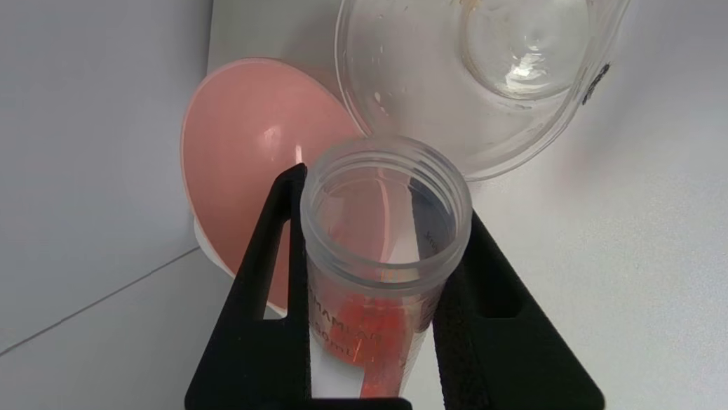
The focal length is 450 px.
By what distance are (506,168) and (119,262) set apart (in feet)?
1.03

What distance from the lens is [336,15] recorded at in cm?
27.0

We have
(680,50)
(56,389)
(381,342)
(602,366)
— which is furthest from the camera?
(56,389)

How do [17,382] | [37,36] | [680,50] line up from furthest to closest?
[17,382] > [37,36] > [680,50]

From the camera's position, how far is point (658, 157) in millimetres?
216

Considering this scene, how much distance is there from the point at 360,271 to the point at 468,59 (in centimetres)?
18.1

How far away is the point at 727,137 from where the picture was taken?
20.1 cm

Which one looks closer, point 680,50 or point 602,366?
point 680,50

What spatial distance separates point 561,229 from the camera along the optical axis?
251 millimetres

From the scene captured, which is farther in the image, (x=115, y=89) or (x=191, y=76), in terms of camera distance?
(x=191, y=76)

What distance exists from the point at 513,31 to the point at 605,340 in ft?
0.57

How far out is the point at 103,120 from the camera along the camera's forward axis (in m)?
0.29

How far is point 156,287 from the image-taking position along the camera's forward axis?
427 mm

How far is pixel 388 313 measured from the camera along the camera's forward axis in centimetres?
9.3

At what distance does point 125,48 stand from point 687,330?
0.35 m

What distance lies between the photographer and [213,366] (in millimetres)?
68

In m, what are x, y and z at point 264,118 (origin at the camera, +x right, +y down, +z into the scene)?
(-0.063, -0.054, 0.279)

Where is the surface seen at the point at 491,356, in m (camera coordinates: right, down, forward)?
(0.020, 0.023, 0.072)

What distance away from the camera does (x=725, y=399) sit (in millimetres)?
240

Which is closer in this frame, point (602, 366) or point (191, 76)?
point (602, 366)

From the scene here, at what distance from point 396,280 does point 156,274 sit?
394 mm

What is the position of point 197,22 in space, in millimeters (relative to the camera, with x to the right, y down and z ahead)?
(-120, -131, 312)

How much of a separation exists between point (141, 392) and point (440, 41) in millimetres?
492
